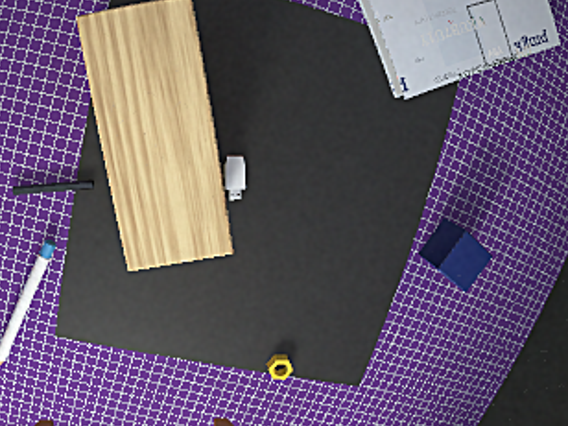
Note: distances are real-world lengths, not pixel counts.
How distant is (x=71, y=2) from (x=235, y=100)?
119mm

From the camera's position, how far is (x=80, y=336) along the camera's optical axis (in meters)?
0.34

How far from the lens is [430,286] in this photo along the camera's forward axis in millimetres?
387

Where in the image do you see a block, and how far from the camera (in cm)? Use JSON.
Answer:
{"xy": [157, 131], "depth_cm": 24.4}

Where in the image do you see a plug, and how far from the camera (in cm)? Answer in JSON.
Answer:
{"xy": [235, 176], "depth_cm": 32.8}

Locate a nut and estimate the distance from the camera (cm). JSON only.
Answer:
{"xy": [283, 371], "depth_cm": 37.2}

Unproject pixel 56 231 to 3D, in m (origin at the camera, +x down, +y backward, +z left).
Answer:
(0.010, -0.315, 0.147)

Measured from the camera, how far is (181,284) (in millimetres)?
343

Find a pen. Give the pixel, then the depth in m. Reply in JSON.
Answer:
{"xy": [24, 301], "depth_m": 0.313}

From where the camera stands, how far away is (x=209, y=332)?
0.36 m

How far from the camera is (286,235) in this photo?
35.1 centimetres

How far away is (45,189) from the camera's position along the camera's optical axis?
0.30 metres

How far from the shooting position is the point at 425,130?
354 mm

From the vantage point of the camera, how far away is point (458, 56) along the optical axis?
0.33 meters

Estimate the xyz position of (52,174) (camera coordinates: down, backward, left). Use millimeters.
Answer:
(-28, -306, 145)
